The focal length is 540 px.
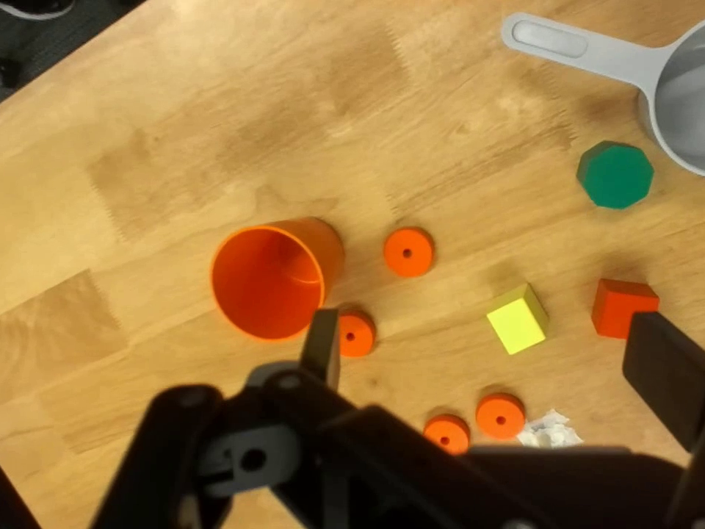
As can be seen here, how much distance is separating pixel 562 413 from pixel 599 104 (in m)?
0.23

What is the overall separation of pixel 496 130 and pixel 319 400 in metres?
0.30

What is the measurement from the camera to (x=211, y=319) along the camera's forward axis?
0.46 meters

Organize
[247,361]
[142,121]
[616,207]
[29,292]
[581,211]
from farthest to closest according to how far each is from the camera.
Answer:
[29,292] → [247,361] → [142,121] → [581,211] → [616,207]

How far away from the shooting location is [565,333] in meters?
0.39

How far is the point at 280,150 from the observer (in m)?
0.40

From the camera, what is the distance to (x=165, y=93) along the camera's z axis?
0.41 metres

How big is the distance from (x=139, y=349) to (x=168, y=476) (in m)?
0.43

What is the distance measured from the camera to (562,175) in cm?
35.7

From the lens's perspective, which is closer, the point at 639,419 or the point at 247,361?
the point at 639,419

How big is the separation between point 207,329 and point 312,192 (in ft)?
0.50

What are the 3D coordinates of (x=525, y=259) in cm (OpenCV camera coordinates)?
(12.4, -0.3, 37.9)

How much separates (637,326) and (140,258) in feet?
1.33

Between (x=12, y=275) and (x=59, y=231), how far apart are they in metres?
0.07

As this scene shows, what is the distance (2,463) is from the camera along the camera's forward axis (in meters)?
0.57

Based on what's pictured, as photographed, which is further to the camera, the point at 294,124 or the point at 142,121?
the point at 142,121

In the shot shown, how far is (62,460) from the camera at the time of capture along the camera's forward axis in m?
0.55

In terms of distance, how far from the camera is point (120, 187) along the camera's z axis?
1.468ft

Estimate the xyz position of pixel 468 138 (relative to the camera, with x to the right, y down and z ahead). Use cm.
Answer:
(8.0, -8.7, 36.7)

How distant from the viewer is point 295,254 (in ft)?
1.40

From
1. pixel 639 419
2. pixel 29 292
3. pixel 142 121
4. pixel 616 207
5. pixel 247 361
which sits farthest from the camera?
pixel 29 292

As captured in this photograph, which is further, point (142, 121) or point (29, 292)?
point (29, 292)

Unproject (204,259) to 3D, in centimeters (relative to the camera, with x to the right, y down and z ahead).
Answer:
(-12.0, -0.4, 44.6)
